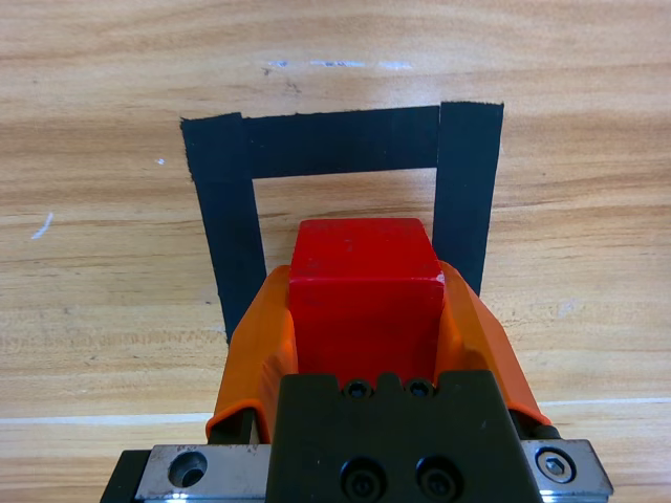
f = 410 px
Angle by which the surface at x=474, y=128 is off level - 0°
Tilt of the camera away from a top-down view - 26°
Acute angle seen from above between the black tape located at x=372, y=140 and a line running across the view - 4°
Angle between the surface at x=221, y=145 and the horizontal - 0°
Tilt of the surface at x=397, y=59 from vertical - 90°
